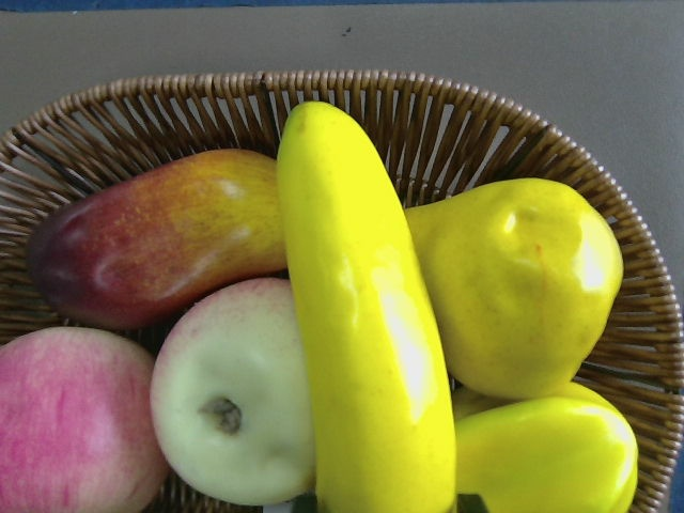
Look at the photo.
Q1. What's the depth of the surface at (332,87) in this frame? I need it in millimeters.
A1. around 187 mm

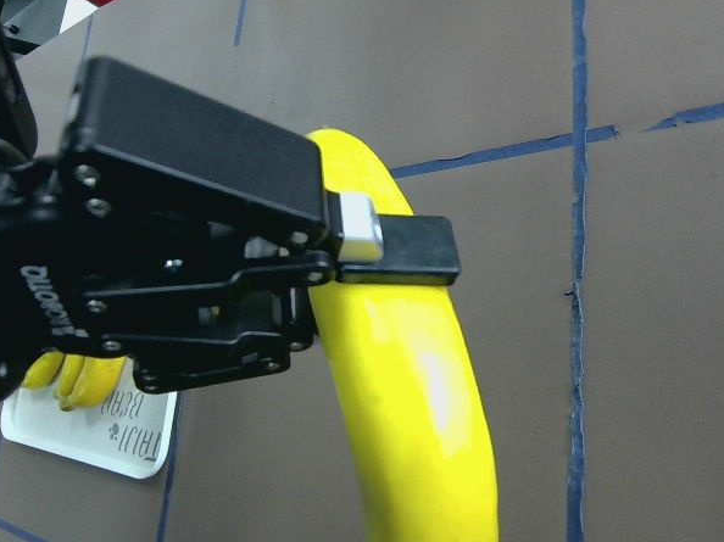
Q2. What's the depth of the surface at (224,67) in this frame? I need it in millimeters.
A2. around 683 mm

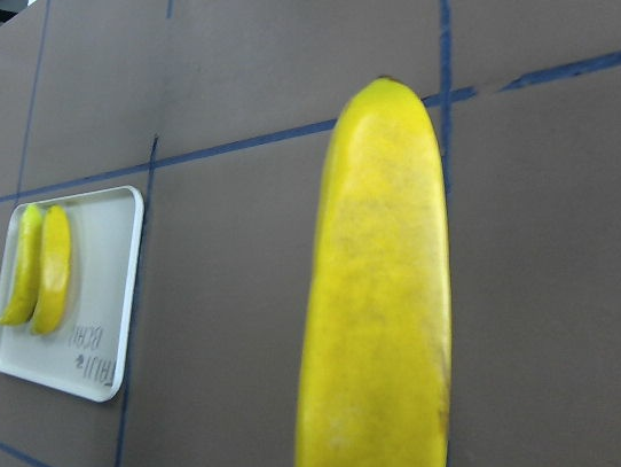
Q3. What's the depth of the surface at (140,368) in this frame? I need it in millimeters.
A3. around 621 mm

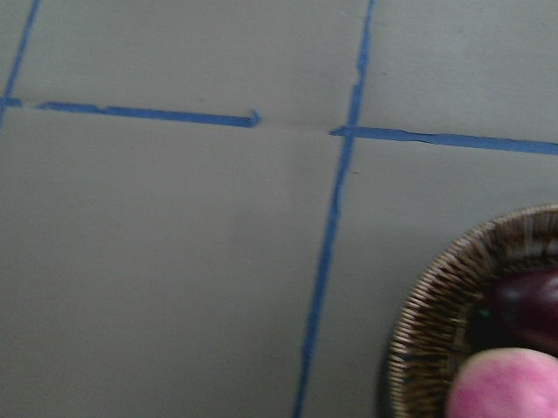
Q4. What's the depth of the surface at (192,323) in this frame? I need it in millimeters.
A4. around 360 mm

